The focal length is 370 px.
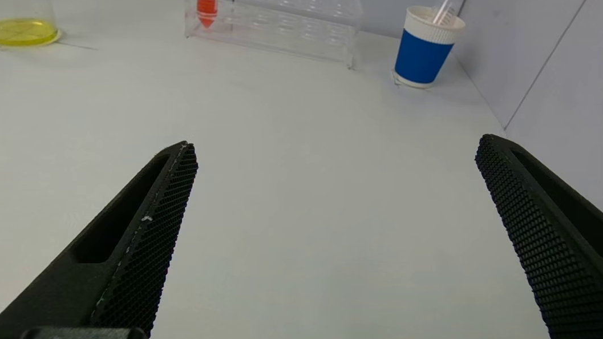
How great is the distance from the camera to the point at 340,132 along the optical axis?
391 millimetres

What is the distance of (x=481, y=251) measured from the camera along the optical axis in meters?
0.294

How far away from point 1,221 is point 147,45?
0.295m

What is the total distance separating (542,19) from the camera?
16.45 inches

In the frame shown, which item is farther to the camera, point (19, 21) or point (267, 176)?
point (19, 21)

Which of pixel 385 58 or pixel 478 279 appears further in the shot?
pixel 385 58

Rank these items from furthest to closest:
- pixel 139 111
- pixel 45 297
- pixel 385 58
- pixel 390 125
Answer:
1. pixel 385 58
2. pixel 390 125
3. pixel 139 111
4. pixel 45 297

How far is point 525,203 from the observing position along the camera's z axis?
0.316ft

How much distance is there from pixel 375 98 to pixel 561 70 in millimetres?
198

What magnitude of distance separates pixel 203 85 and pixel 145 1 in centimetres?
27.7

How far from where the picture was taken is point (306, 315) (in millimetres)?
227

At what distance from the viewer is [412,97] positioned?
48.7 centimetres

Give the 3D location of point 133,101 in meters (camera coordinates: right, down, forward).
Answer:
(-0.167, -0.068, 0.370)

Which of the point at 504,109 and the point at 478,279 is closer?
the point at 478,279

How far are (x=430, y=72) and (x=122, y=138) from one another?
38.7cm

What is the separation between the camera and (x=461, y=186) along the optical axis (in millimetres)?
357

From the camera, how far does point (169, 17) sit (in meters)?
0.553

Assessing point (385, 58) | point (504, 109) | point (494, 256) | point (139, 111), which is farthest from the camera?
point (385, 58)

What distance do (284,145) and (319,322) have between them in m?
0.179

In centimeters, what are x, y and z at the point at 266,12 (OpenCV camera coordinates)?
(-5.9, -26.4, 62.2)

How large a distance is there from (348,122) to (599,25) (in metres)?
0.250

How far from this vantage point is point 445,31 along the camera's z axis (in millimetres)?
453

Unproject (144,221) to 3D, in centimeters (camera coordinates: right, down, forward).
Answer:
(-3.8, 1.2, 8.9)
